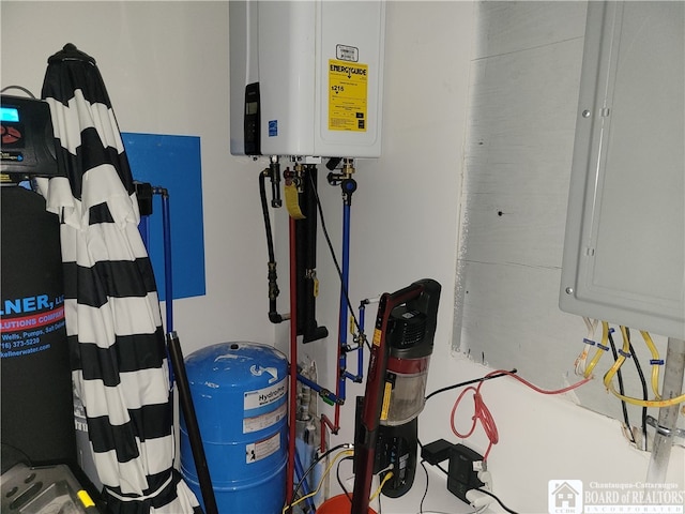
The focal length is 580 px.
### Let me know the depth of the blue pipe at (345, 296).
Around 1.70 m.

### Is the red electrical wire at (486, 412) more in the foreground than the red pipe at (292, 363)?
Yes.

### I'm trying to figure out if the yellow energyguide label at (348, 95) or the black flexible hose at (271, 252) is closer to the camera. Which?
The yellow energyguide label.

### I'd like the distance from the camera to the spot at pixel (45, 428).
Around 1.44 m.

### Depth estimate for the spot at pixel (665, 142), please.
Around 0.92 m.

